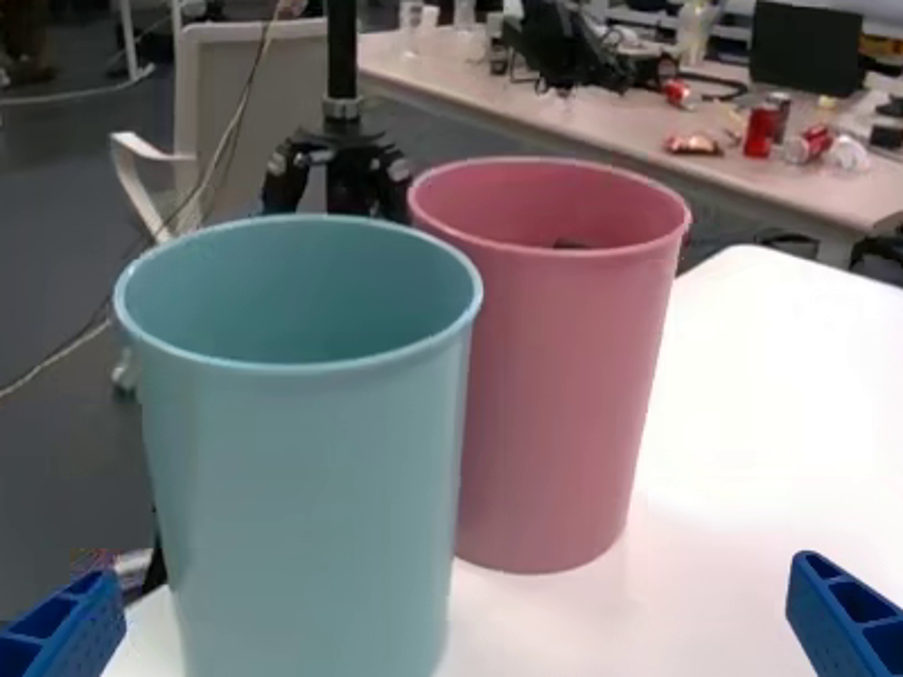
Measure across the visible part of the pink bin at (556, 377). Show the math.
Real span ≈ 26.4 cm
Edge pixels: (543, 158), (597, 559)
Apparent span = √((597 − 543)² + (559 − 158)²) = 405 px
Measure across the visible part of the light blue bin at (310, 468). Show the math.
Real span ≈ 14.2 cm
Edge pixels: (150, 477), (459, 477)
Apparent span = 459 − 150 = 309 px
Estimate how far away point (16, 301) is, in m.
2.736
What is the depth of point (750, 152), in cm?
175.0
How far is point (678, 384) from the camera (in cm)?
77.7
